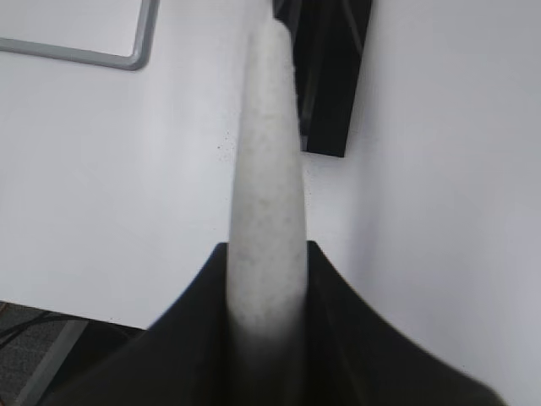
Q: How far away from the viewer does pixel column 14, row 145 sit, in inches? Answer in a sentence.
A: The z-distance from the camera to pixel column 14, row 145 is 13.4 inches.
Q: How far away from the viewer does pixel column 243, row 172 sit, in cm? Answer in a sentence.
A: The z-distance from the camera to pixel column 243, row 172 is 9.0 centimetres.
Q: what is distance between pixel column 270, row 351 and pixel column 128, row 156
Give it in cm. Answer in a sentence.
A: Between pixel column 270, row 351 and pixel column 128, row 156, the distance is 28.0 centimetres.
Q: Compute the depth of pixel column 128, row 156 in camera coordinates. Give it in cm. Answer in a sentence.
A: The range from the camera to pixel column 128, row 156 is 33.3 centimetres.
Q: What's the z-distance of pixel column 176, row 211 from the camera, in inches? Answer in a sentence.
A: The camera is separated from pixel column 176, row 211 by 13.0 inches.
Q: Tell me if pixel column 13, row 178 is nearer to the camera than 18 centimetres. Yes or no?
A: No.
